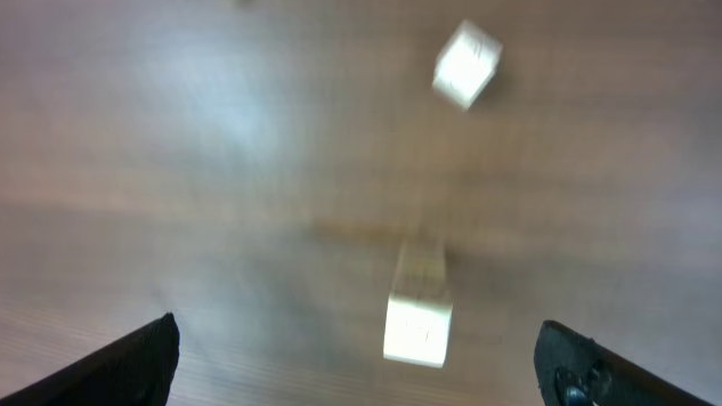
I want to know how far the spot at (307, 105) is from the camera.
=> 292 mm
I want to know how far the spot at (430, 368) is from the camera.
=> 311 mm
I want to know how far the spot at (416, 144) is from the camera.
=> 281 mm
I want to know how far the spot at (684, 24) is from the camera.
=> 238 mm
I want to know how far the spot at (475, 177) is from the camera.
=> 278 mm
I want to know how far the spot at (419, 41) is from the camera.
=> 268 mm
